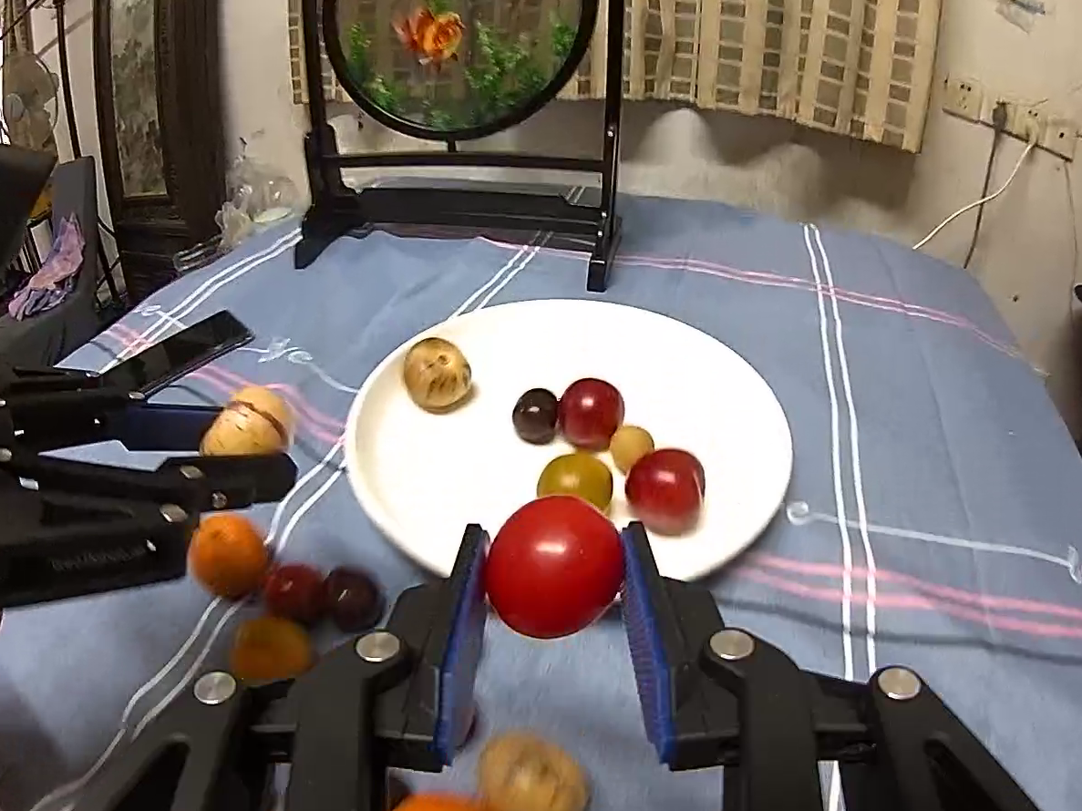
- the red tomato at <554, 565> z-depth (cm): 10.2
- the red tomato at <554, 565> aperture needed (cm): 2.7
